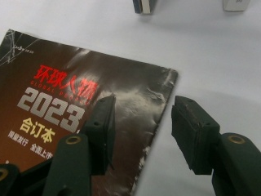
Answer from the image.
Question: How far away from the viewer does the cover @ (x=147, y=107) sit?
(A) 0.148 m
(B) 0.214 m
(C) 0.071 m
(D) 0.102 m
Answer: A

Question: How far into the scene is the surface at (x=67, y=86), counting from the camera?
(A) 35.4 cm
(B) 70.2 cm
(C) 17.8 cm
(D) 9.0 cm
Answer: C

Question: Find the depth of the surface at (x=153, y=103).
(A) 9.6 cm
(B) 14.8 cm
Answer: B

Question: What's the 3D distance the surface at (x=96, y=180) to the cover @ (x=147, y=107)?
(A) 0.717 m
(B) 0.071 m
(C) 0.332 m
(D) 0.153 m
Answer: B

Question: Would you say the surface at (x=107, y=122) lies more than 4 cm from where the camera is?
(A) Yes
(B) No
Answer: A

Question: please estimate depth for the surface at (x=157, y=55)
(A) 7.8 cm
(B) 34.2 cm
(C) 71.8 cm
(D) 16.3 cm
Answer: D

